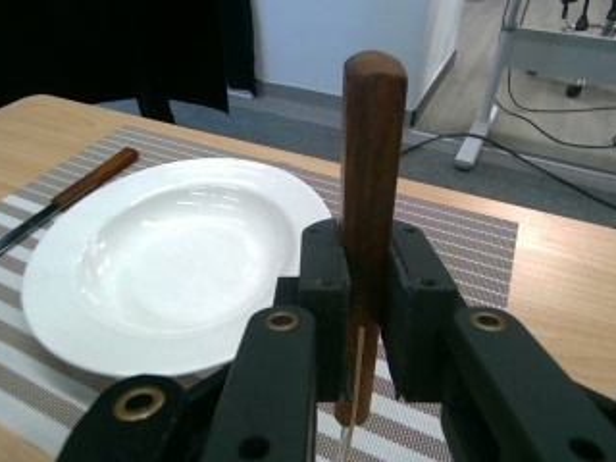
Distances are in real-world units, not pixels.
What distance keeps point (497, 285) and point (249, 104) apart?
75.02 inches

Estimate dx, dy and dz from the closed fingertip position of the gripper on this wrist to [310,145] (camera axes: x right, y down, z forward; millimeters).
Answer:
(1, -366, 1647)

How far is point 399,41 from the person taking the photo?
1.65 metres

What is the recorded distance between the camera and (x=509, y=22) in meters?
1.49

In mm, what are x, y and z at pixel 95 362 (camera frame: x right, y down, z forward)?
(-115, 72, 230)

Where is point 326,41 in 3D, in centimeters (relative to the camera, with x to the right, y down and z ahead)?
(8.0, -81.4, 178.8)

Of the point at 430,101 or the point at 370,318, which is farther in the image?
the point at 430,101

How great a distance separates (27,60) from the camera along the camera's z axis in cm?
124.5

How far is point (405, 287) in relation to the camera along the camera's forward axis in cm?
7.6

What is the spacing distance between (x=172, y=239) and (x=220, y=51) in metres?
1.21

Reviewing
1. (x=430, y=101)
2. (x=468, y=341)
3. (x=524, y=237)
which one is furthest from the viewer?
(x=430, y=101)

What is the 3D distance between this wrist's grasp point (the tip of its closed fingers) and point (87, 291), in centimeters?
24.1

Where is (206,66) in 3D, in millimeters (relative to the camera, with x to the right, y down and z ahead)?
(-342, -560, 1431)

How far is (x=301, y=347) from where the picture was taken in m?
0.06

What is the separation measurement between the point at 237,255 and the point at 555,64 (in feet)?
5.41

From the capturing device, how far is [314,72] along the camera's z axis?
1.91 meters

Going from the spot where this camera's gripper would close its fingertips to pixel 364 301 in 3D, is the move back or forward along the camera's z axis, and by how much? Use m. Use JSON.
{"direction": "back", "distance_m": 0.020}

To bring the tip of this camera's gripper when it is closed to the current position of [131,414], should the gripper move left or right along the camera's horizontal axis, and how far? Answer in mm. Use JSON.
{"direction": "left", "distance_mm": 36}

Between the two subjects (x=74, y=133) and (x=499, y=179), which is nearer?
(x=74, y=133)

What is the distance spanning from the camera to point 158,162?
1.465 ft

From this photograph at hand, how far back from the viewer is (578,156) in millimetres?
1641

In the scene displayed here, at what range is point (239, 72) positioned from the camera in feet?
6.67

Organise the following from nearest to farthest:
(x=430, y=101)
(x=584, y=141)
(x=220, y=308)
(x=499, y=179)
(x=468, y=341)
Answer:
1. (x=468, y=341)
2. (x=220, y=308)
3. (x=499, y=179)
4. (x=584, y=141)
5. (x=430, y=101)

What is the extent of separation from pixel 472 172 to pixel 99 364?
1569mm

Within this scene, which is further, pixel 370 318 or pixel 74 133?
pixel 74 133

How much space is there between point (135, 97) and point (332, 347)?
67.93 inches

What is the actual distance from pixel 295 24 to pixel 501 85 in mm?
1131
